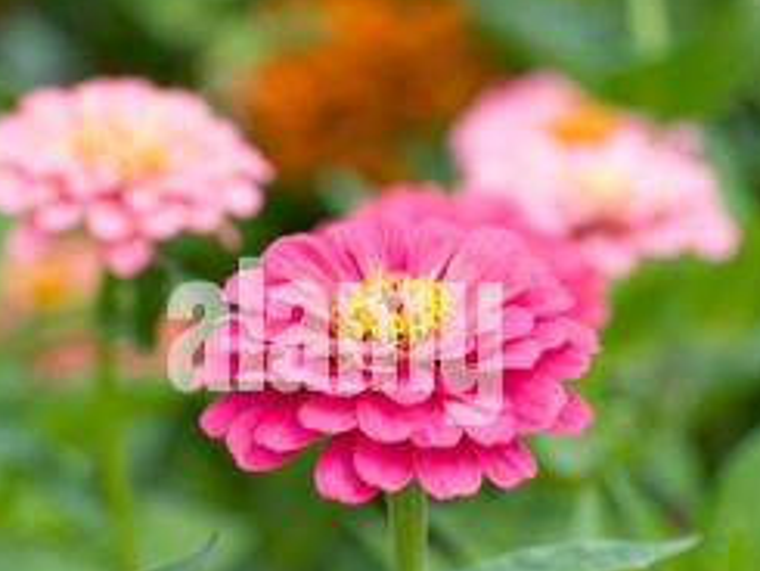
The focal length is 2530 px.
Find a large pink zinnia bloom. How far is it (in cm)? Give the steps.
Position in the image: (395, 358)
Edge pixels: (200, 364), (594, 352)
Apparent size = sqrt((594 - 200)**2 + (364 - 352)**2) = 394 px
True size ~ 7.2 cm
Depth = focal length * true size / apparent size = 2530 * 7.2 / 394 = 46.2 cm
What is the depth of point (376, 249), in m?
0.485
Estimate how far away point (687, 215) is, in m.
0.666
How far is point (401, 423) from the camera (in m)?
0.453
